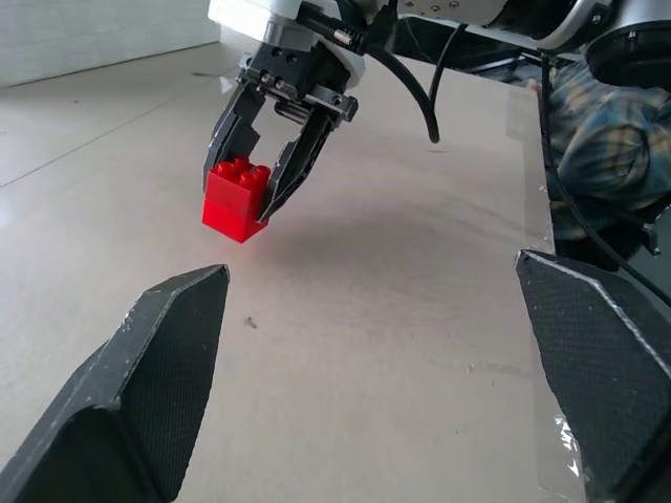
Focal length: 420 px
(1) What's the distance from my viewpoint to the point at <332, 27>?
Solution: That's 7.8in.
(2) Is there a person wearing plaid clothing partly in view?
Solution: Yes, someone in plaid clothing is partly visible at the right.
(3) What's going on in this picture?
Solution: A robot arm's gripper holds a red toy block over a pale table, seen from between the dark jaws of another gripper, with part of a person in plaid at the right.
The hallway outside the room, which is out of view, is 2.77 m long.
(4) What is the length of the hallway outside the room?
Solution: 2.77 m
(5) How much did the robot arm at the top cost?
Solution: Can't tell from the photo.
